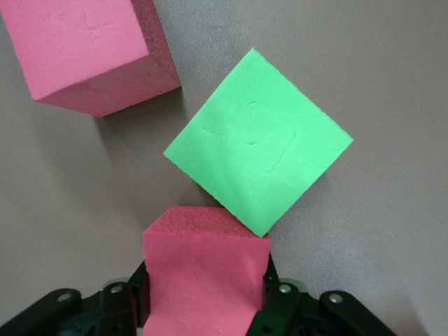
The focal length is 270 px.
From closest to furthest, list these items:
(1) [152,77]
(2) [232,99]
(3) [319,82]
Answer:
(2) [232,99]
(1) [152,77]
(3) [319,82]

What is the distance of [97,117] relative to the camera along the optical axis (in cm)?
18.4

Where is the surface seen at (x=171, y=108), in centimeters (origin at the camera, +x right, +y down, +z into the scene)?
(-3.7, -4.2, 18.0)

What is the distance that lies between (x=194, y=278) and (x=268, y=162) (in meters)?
0.064

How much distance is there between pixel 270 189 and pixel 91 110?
0.117m

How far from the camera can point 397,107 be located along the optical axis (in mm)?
172

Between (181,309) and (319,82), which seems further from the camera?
(319,82)

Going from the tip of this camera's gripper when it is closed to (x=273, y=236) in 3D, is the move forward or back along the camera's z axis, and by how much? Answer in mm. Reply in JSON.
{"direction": "forward", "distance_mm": 21}

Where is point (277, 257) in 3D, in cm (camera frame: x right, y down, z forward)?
(3.5, 6.0, 18.7)

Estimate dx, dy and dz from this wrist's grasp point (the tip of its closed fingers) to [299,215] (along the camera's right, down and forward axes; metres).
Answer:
(0.060, -0.032, 0.019)

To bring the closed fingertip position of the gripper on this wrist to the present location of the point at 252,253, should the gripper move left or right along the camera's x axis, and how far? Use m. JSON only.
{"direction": "right", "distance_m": 0.023}

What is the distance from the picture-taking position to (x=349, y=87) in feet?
0.566

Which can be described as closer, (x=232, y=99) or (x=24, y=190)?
(x=232, y=99)

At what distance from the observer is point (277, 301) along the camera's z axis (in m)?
0.106

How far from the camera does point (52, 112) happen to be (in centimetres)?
18.5

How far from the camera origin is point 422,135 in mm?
173

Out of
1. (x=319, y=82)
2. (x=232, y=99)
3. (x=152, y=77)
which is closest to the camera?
(x=232, y=99)

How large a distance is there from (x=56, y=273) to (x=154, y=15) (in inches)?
7.53

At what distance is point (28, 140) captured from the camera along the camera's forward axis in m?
0.188

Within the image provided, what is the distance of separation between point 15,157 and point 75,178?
4.6 centimetres

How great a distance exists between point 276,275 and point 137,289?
65 mm

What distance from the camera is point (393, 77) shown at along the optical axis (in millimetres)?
170

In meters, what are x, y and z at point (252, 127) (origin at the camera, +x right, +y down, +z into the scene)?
(0.012, -0.019, 0.118)

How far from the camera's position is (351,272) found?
185mm

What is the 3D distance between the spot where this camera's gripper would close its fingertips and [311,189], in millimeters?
85

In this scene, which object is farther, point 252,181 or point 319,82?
point 319,82

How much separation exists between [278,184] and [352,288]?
118 millimetres
